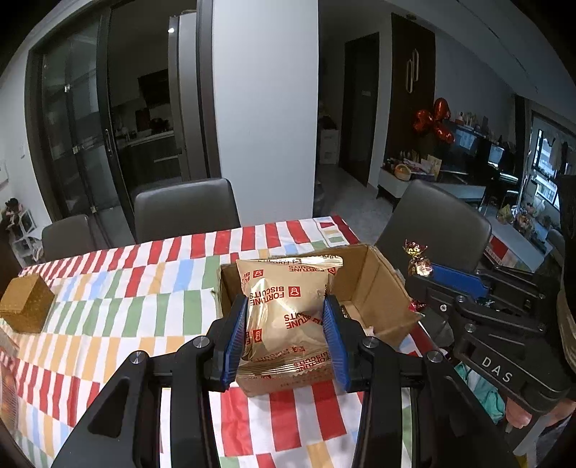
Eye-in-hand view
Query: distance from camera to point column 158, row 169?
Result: about 281.1 cm
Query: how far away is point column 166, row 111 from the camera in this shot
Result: about 254.2 cm
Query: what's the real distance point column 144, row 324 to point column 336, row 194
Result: about 245.8 cm
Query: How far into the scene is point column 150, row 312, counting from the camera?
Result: about 39.2 cm
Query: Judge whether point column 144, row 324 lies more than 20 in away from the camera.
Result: no
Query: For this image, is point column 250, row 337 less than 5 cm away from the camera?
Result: no
